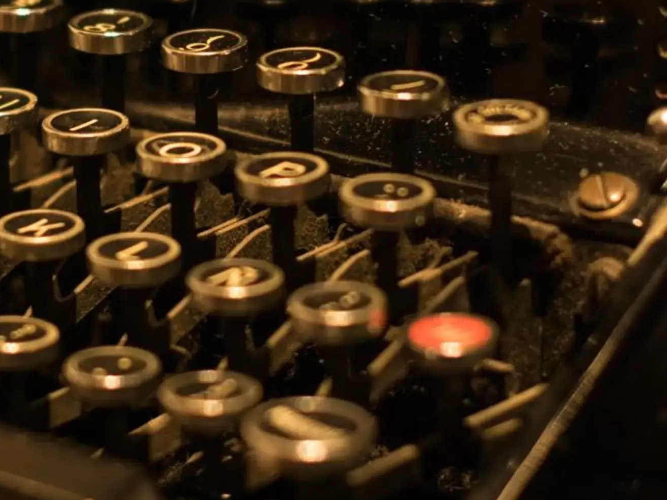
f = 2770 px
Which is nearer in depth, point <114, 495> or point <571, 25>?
The closer one is point <114, 495>.

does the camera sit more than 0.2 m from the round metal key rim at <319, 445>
yep

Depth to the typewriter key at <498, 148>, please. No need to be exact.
Somewhere near 0.38 m.

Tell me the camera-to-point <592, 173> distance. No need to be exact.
I'd say 0.39 m.

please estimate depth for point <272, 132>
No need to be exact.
I'd estimate 0.43 m.

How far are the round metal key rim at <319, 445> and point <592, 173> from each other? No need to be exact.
roughly 0.07 m

